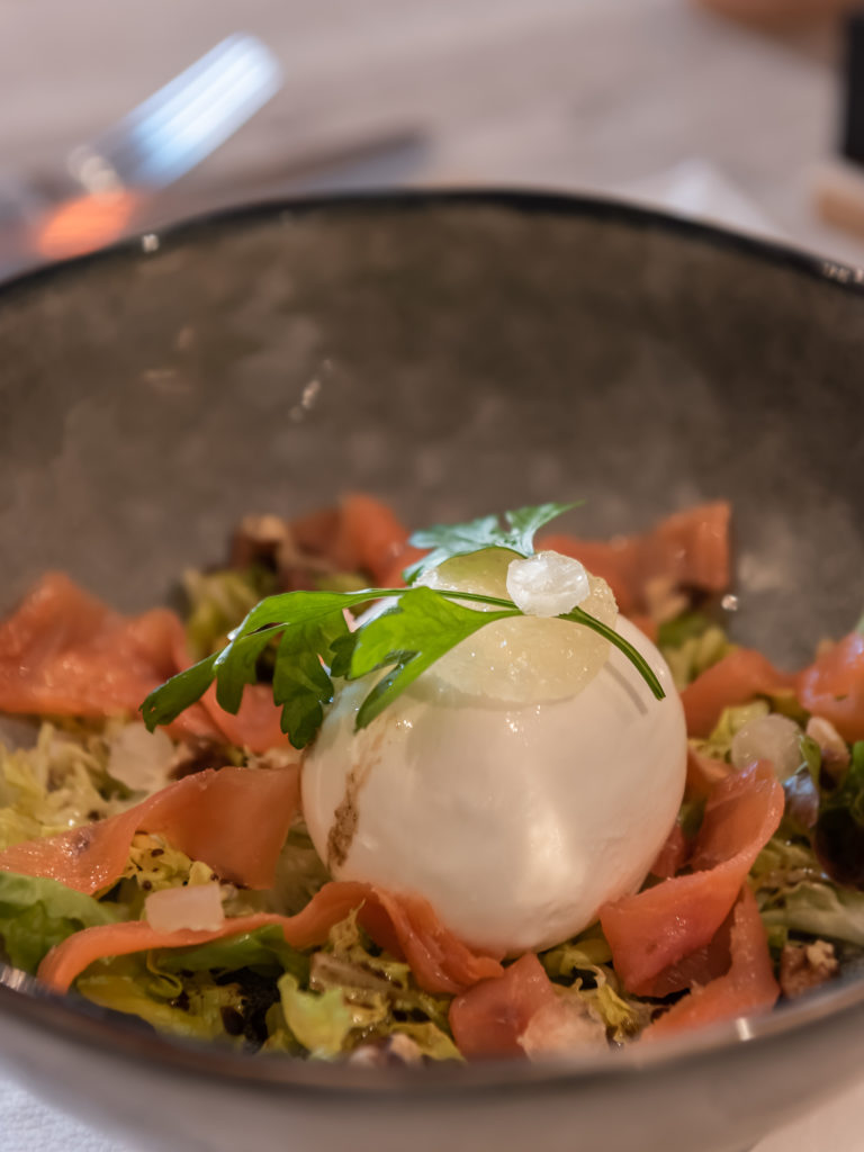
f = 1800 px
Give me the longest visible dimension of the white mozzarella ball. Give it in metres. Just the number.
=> 0.066
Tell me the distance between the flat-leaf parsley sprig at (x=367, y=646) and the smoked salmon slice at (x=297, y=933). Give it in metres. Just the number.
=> 0.052
